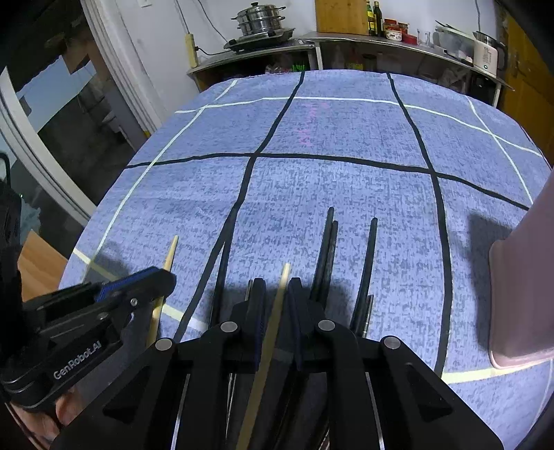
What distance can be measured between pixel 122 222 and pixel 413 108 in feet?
1.295

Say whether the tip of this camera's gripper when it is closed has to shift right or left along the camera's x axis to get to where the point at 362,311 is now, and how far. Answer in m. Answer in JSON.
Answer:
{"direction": "right", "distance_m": 0.048}

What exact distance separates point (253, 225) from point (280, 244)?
0.026m

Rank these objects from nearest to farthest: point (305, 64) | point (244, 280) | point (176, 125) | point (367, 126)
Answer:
point (244, 280), point (367, 126), point (176, 125), point (305, 64)

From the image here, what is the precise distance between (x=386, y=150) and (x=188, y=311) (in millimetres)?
211

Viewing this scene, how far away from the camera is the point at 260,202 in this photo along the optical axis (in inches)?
6.58

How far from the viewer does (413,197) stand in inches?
5.38

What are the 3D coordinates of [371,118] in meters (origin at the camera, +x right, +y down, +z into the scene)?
(0.112, -0.132, 0.203)

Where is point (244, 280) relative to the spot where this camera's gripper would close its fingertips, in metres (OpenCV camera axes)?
(-0.021, -0.006, 0.006)

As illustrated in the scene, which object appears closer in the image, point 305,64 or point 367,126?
point 367,126

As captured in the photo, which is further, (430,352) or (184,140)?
(184,140)

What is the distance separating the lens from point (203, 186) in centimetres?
19.3

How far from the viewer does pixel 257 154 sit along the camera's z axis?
0.200 metres

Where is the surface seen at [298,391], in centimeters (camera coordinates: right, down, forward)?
(1.3, 8.5, 9.2)

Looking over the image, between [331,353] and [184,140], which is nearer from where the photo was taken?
[331,353]

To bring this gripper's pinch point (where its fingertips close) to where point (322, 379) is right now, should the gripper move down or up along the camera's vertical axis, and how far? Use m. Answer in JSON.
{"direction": "down", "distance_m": 0.042}

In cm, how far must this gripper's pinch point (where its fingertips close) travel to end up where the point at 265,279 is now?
1.1

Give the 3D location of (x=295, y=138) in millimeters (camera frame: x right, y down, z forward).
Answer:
(21, -97, 204)

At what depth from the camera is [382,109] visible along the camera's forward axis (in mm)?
213

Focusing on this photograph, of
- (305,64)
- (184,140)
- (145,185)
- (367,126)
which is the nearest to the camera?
(367,126)

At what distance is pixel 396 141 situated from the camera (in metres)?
0.174

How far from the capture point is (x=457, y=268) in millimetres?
102

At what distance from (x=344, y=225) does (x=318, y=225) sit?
0.71 inches

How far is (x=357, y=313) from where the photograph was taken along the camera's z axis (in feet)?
0.355

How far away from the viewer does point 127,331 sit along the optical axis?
127 mm

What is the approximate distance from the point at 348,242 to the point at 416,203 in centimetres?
6.5

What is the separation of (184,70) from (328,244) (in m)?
1.305
